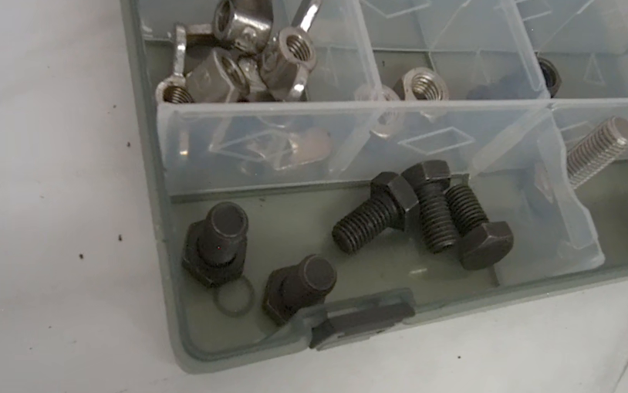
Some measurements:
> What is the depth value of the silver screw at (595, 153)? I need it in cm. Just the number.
24.2
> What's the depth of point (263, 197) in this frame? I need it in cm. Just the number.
21.2
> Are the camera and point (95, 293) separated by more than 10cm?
Yes
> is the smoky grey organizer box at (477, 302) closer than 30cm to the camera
Yes
